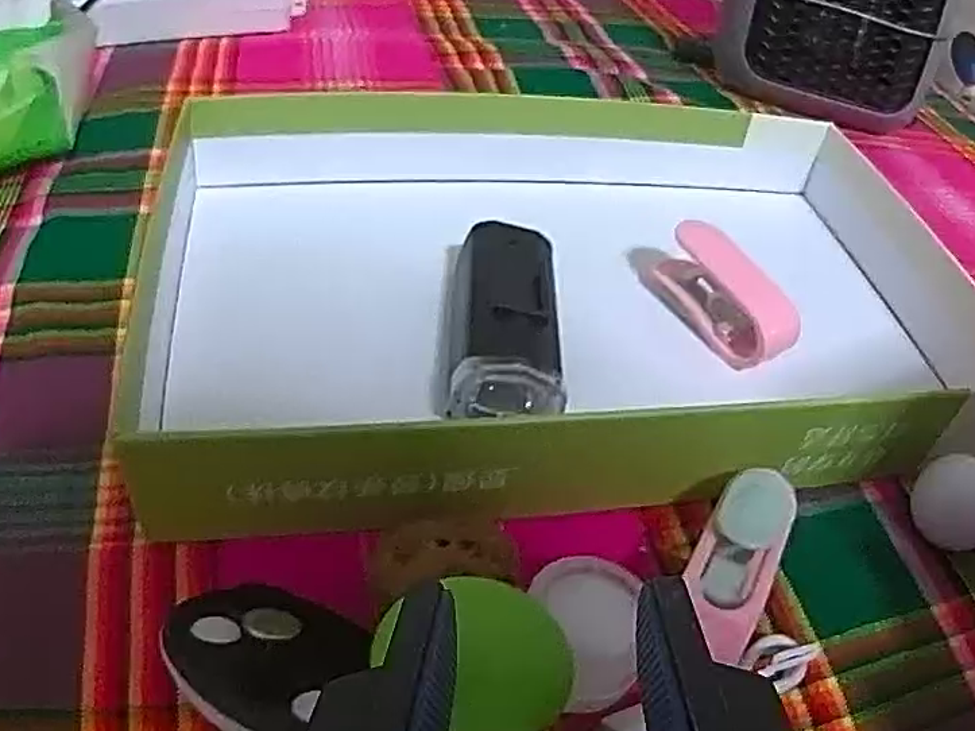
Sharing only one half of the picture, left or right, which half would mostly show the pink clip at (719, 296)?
Right
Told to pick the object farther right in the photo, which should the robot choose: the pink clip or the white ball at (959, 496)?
The white ball
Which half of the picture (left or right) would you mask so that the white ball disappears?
Right
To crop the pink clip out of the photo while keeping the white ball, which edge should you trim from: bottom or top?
Top
